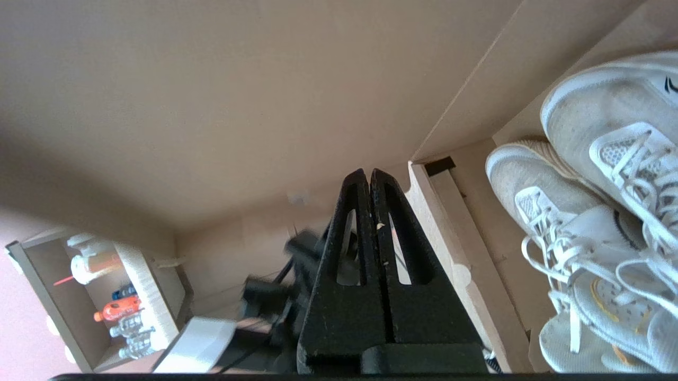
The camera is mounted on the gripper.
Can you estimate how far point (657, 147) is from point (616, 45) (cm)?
8.8 centimetres.
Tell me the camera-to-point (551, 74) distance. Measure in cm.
30.0 centimetres.
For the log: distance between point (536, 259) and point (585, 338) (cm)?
8.7 centimetres.
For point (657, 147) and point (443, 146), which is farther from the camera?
Point (443, 146).
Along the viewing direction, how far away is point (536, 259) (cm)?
33.3 centimetres.
